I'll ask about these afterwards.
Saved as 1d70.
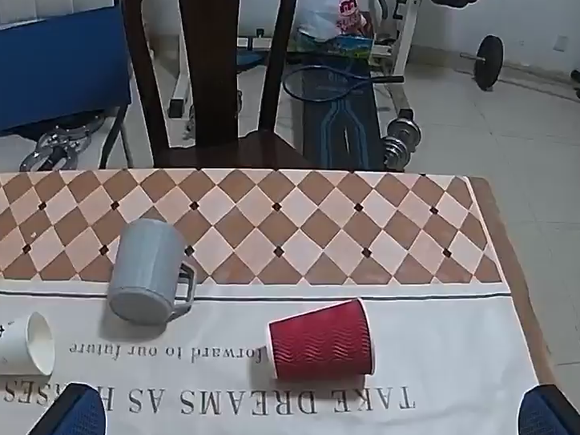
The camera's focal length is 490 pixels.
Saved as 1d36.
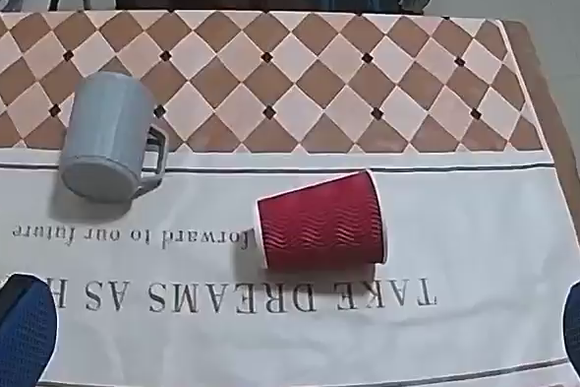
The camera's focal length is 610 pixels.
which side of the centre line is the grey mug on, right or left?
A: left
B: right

A

